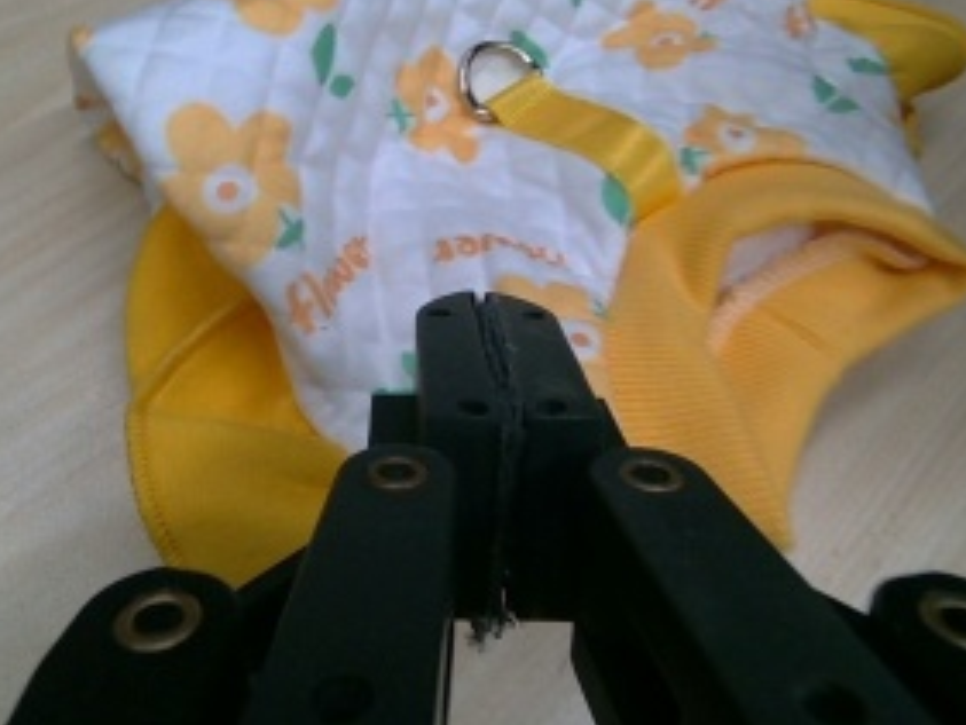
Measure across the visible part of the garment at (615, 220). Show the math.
Actual span: about 18.3 cm
Edges: (142, 254), (924, 199)
Apparent span = sqrt((924 - 142)^2 + (254 - 199)^2) = 784 px
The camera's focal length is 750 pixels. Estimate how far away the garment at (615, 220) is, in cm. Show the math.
Distance = focal length * actual span / apparent span = 750 * 18.3 / 784 = 17.5 cm
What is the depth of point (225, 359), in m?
0.139
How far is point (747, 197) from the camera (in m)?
0.164
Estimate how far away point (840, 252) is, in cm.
17.2
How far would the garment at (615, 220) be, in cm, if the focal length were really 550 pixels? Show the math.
Distance = focal length * actual span / apparent span = 550 * 18.3 / 784 = 12.8 cm
